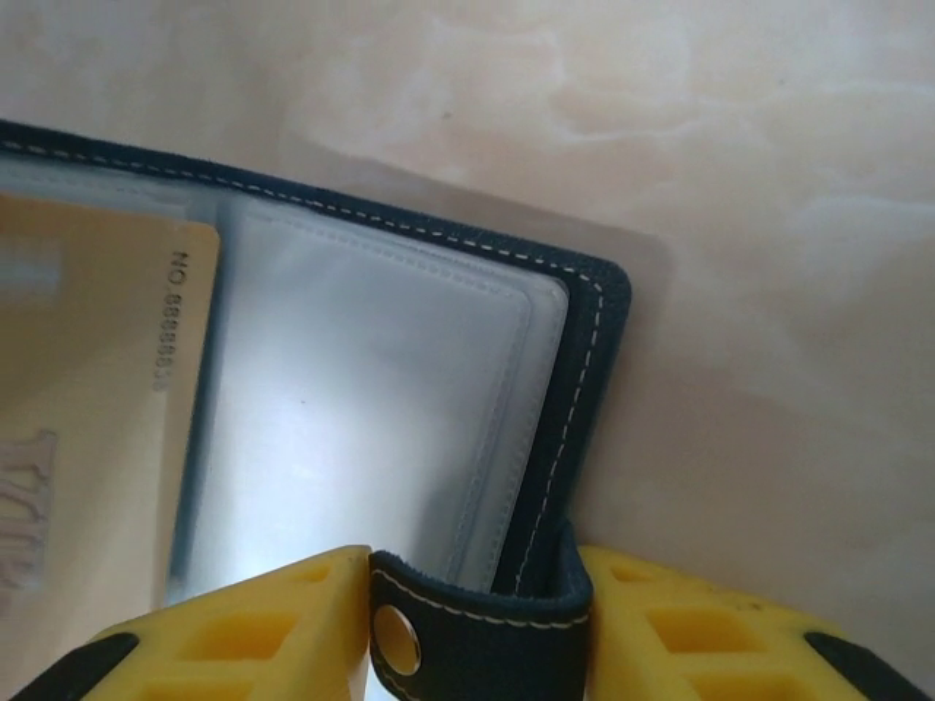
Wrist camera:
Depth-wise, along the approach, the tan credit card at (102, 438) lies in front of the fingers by 2.0 centimeters.
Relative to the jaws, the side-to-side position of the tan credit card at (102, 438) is 6.8 centimeters left.
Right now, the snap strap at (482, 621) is 2.4 centimeters from the gripper tips.
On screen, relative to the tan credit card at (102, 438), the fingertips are lower.
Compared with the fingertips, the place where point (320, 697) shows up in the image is lower.
